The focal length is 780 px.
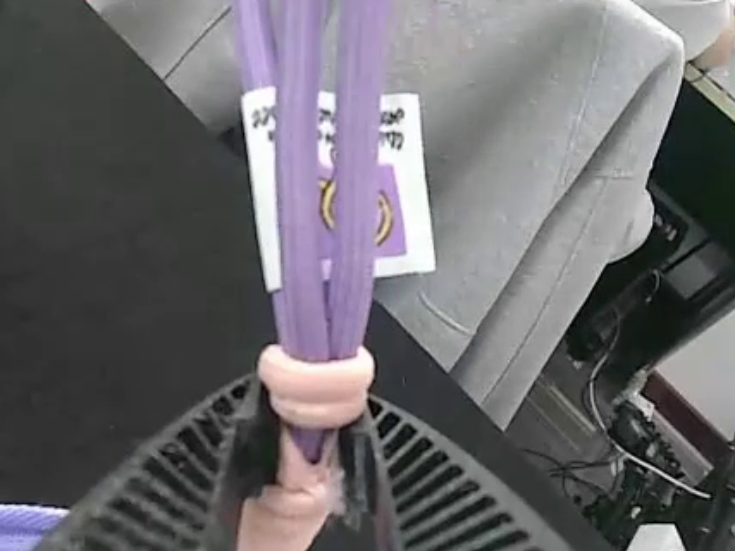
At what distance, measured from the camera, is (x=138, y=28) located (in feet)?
2.627

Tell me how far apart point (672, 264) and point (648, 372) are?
0.291m

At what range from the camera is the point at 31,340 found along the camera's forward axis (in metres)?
0.458

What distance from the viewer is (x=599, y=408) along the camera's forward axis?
1797mm

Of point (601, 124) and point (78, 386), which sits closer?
point (78, 386)

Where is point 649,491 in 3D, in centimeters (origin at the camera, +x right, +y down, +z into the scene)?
(57.4, 44.0, 160.3)

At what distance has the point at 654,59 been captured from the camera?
62.1 cm

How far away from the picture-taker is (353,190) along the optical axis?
4.63 inches

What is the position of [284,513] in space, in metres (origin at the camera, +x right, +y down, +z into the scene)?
(-0.013, 0.039, 0.127)

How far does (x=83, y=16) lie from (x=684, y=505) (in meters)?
1.468

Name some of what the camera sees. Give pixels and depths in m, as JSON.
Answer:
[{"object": "pink bead", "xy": [314, 383], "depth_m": 0.120}]

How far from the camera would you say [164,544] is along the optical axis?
0.303 feet

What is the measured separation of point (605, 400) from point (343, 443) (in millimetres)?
1810

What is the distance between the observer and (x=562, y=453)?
5.524 feet

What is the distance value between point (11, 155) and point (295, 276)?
0.490 metres

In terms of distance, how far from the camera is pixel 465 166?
0.730 metres

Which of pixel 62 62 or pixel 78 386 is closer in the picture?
pixel 78 386

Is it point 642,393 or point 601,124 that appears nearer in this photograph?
point 601,124
